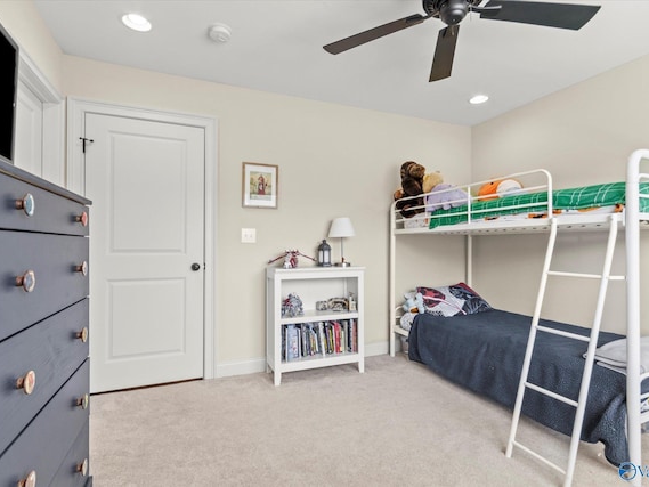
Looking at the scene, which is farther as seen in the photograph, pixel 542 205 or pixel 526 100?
pixel 526 100

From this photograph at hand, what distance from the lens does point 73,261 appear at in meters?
1.18

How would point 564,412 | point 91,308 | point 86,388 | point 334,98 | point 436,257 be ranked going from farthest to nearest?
point 436,257 > point 334,98 > point 91,308 > point 564,412 > point 86,388

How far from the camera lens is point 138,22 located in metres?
2.11

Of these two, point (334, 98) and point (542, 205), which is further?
point (334, 98)

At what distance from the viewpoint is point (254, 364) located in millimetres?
2983

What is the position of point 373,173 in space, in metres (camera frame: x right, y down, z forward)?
(0.47, -0.67, 3.48)

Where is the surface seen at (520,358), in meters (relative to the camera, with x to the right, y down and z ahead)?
(1.22, 0.72, 2.27)

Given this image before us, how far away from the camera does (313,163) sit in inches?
127

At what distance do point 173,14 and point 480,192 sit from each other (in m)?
2.58

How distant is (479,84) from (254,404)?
2929 millimetres

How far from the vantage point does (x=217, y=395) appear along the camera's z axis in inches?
100

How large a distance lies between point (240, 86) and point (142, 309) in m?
1.90

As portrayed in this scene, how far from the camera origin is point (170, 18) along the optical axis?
2076 mm

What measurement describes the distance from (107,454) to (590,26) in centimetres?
355

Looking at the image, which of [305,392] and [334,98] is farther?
[334,98]

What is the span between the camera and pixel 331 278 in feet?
10.6

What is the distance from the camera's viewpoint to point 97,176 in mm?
2561

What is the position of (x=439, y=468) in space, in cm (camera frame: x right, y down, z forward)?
(55, 106, 172)

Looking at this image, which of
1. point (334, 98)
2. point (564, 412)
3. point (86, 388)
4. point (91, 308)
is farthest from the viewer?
point (334, 98)

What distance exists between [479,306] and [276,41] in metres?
2.74

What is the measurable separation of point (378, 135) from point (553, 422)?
2.62m

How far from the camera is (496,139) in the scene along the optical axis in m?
3.63
